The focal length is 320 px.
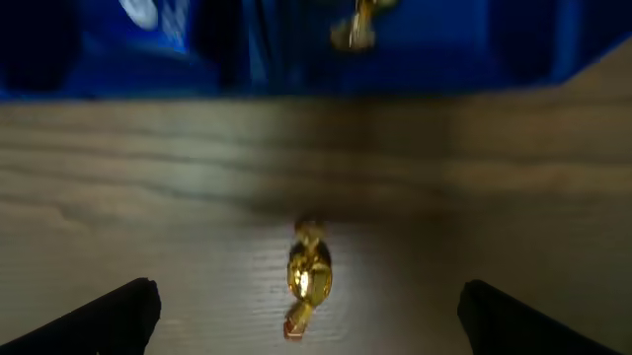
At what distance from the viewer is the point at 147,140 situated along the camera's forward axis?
0.519 feet

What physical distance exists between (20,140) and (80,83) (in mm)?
69

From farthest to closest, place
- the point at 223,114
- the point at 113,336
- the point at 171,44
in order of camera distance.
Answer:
the point at 223,114, the point at 171,44, the point at 113,336

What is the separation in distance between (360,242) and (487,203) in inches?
2.56

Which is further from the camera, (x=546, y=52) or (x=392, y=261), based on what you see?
(x=392, y=261)

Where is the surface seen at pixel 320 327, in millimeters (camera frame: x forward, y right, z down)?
(167, 3, 76)

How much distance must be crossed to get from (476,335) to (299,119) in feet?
0.365

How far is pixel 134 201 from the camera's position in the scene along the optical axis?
0.161 meters

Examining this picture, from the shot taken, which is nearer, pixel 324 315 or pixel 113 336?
pixel 113 336

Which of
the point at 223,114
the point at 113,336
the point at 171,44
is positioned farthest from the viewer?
the point at 223,114

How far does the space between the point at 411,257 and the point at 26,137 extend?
0.657 ft

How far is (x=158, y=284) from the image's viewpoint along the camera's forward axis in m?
0.164

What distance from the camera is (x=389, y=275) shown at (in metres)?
0.164

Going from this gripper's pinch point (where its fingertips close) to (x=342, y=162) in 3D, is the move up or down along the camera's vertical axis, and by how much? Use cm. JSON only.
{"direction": "up", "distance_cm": 4.0}

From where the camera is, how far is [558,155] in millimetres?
156

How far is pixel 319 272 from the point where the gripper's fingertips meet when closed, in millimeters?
58

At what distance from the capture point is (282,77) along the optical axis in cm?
11.3

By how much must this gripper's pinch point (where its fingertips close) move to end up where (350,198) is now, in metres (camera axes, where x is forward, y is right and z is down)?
(0.061, 0.017, -0.022)

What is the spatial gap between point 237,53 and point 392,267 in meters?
0.122

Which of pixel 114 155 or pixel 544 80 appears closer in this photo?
pixel 544 80

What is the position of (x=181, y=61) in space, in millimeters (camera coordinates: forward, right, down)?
(116, -48, -43)

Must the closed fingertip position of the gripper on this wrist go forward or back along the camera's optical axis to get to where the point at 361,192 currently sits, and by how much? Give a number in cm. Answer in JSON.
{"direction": "forward", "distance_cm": 6.1}

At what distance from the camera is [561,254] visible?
16.2cm

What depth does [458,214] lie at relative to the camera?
160mm

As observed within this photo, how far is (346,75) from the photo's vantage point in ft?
0.420

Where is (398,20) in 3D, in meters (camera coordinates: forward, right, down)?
(0.143, 0.037, -0.072)

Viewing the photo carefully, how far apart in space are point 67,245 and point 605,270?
0.896ft
